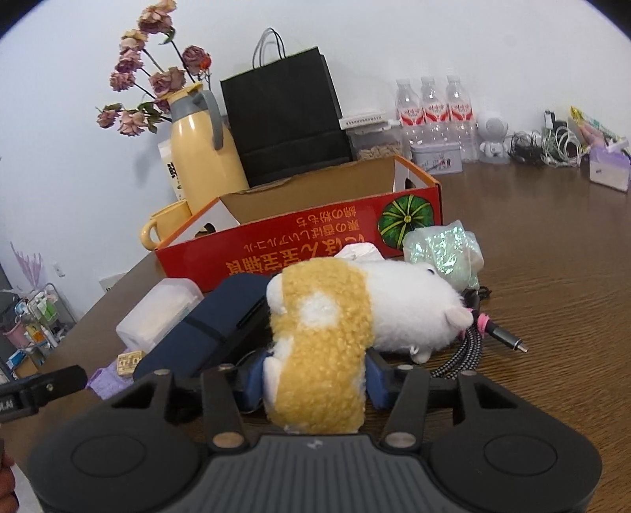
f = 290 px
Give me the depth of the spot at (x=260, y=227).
288 millimeters
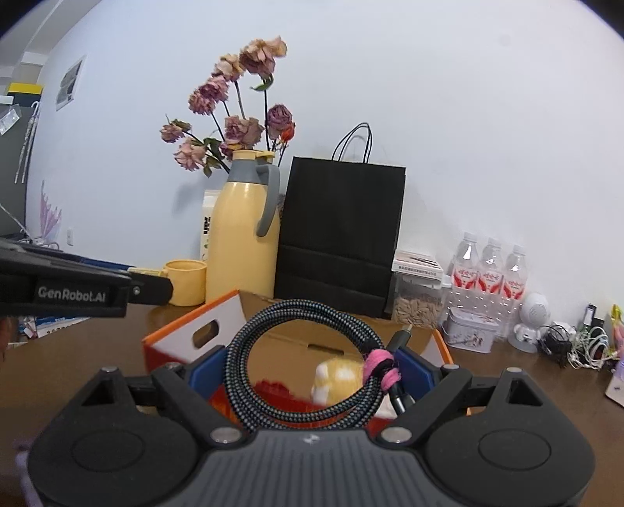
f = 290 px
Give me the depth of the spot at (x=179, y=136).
625 millimeters
